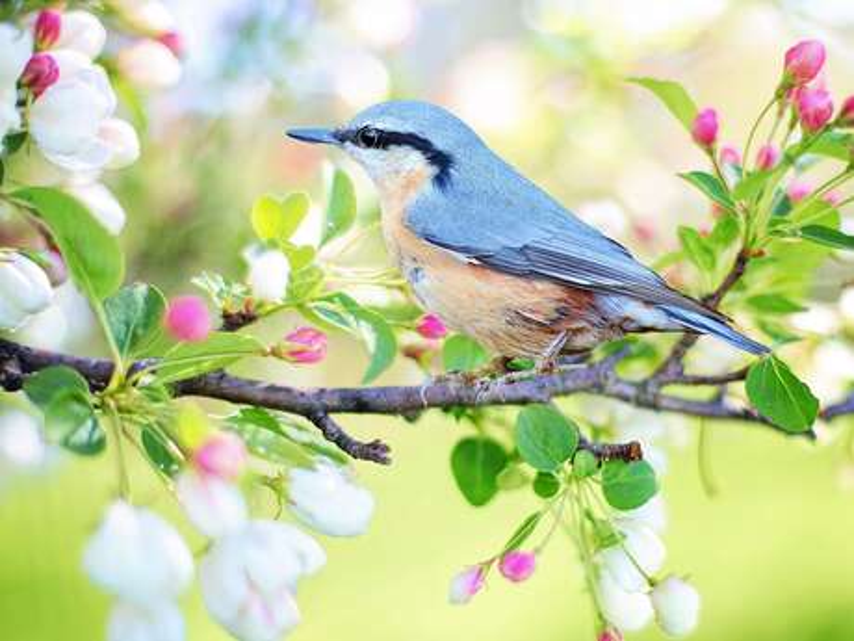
- closer one (the green leaf located at (205, 355), the bird located at (505, 242)): green leaf
- closer one (the white blossom located at (75, 116), the point at (678, 12)): white blossom located at (75, 116)
- closer one (the point at (567, 326), the point at (650, 2)): point at (567, 326)
